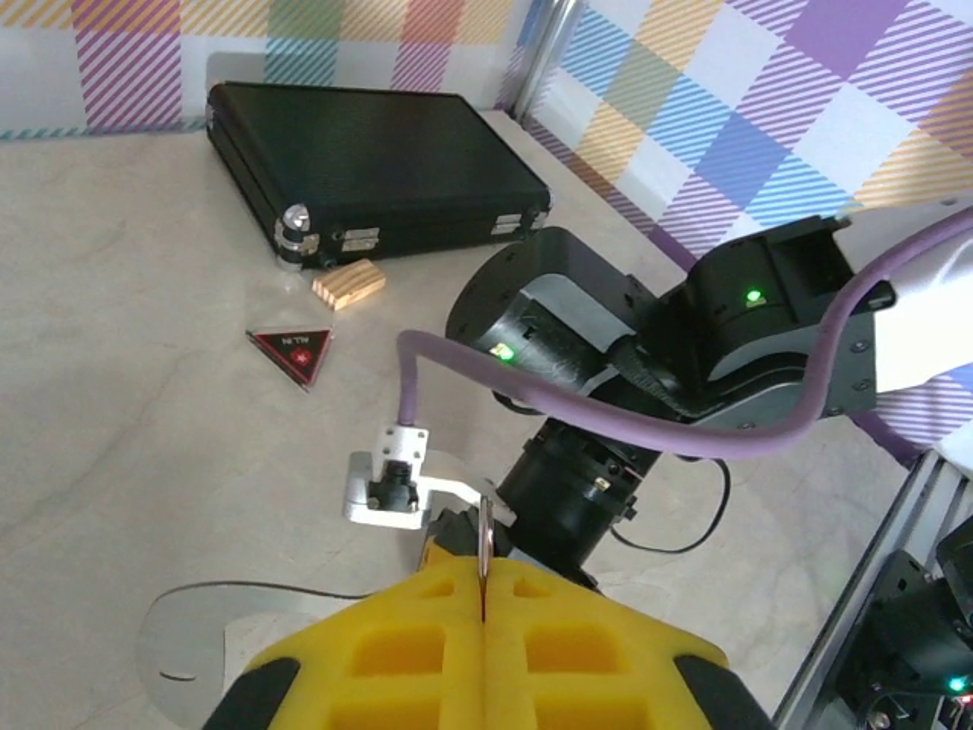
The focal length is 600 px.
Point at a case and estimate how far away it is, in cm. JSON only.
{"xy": [367, 145], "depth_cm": 56.1}
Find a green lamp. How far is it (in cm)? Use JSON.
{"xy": [751, 297], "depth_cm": 24.6}
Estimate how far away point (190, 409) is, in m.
0.40
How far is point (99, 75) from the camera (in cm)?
53.4
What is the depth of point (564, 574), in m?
0.28
